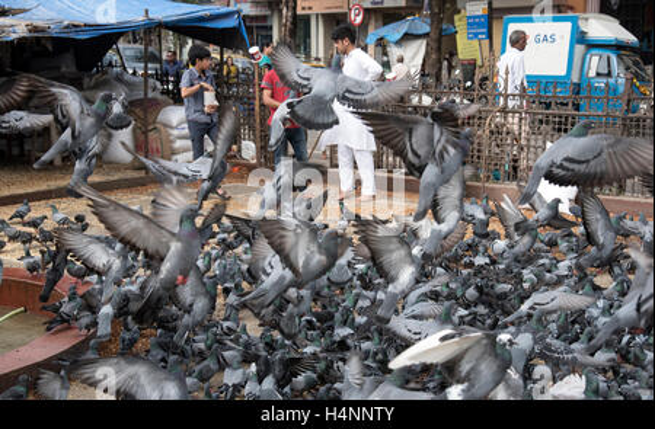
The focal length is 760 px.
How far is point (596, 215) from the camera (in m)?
4.844
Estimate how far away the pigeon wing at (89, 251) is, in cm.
473.4
